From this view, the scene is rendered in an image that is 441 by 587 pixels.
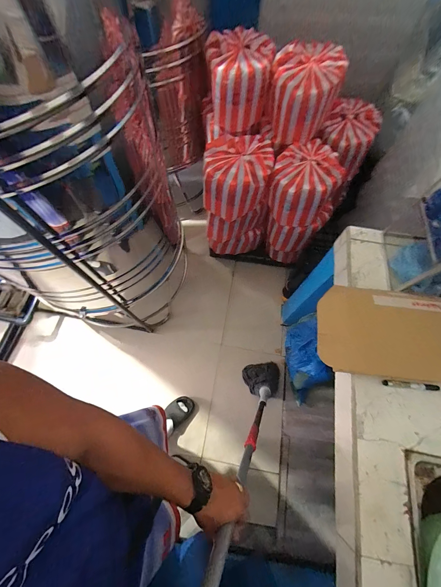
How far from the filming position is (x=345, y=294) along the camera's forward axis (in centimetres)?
61.4

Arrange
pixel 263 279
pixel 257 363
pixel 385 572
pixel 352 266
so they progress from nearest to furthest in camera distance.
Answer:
pixel 385 572 < pixel 352 266 < pixel 257 363 < pixel 263 279

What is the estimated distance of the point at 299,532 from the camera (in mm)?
1132

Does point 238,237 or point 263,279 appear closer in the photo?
point 238,237

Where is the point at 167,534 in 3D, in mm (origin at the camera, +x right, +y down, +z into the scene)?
(-140, 638, 639)

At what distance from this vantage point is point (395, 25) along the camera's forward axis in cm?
93.6

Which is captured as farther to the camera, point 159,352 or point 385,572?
point 159,352

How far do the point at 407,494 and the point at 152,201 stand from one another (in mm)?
1013

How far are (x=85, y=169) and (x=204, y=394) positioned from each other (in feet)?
3.914

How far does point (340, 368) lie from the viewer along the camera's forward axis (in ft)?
1.976

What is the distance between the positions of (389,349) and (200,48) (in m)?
1.289

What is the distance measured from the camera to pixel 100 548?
0.318m

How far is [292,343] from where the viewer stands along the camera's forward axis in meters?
1.230

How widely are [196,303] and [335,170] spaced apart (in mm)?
1040

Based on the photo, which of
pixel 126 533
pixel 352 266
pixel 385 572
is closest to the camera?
pixel 126 533

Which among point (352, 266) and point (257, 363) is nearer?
point (352, 266)

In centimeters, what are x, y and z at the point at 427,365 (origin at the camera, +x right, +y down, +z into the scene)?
(50.1, 17.5, 58.7)

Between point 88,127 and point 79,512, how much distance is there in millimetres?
647

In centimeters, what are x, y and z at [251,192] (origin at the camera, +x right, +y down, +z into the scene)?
(14.0, -45.3, 108.8)

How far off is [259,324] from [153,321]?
0.652 meters

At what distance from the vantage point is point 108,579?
0.324 metres

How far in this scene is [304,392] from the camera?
1330 millimetres

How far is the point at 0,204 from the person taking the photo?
468 mm
